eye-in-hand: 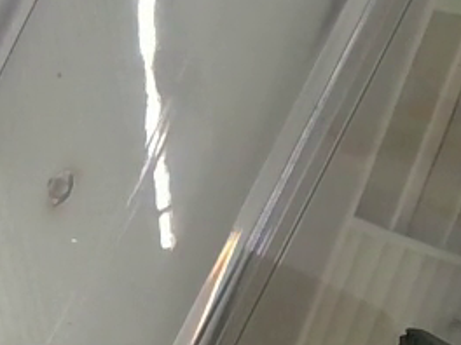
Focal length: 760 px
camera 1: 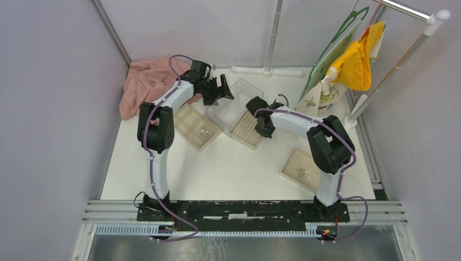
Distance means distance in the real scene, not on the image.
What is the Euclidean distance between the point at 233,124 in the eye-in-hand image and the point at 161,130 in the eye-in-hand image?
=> 2.8 centimetres
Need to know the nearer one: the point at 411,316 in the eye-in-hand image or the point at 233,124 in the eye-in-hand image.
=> the point at 233,124 in the eye-in-hand image
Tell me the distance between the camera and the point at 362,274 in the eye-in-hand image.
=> 30.7 centimetres
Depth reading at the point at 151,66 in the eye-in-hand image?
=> 21.6 centimetres
